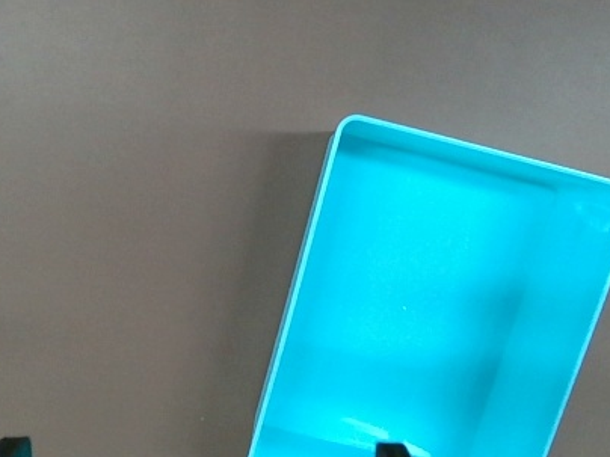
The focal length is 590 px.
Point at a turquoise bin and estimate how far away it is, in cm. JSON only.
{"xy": [456, 266], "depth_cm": 55.8}
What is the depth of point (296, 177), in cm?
54.4
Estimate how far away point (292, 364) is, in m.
0.58
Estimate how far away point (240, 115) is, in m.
0.54
